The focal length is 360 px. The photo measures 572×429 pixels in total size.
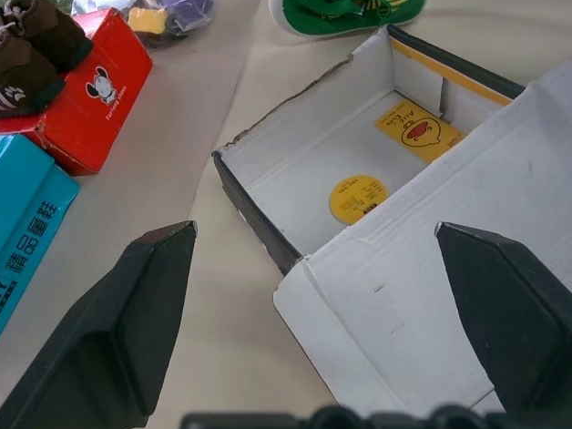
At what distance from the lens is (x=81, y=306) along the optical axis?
6.5 cm

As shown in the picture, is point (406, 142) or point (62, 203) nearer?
point (406, 142)

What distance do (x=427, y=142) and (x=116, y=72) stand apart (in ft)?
1.123

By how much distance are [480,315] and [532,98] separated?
0.157 meters

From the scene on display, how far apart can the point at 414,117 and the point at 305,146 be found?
0.278 feet

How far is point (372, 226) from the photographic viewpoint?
6.64 inches

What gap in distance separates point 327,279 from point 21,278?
1.014 feet

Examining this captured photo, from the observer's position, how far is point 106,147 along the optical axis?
1.283 ft

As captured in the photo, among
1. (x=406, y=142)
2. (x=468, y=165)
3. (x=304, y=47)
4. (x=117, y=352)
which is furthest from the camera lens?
(x=304, y=47)

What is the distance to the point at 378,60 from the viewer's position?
0.886 ft

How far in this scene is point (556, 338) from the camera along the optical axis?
6.0 centimetres

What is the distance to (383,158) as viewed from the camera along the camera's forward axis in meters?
0.258

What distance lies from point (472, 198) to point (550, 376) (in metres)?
0.127

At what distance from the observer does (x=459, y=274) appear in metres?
0.092

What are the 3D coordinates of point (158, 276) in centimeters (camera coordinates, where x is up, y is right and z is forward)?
(-1.3, -2.6, 7.3)

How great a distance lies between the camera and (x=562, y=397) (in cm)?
6.3

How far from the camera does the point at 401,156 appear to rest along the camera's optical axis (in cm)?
25.4

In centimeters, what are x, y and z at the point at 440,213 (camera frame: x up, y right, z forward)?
(0.0, 7.4, 17.3)

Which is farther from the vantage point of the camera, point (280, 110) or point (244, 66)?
point (244, 66)

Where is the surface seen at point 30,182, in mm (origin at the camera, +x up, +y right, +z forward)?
(29, -231, 323)

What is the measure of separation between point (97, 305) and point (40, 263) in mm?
347

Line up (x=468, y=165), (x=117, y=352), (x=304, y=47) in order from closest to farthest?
(x=117, y=352) → (x=468, y=165) → (x=304, y=47)

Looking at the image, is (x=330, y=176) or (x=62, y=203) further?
(x=62, y=203)
